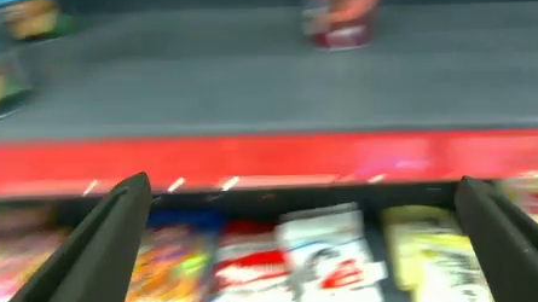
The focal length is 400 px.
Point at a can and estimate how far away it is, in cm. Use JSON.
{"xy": [342, 1], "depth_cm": 39.6}
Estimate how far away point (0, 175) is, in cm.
32.0
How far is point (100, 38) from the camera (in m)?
0.471
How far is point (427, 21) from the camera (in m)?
0.499
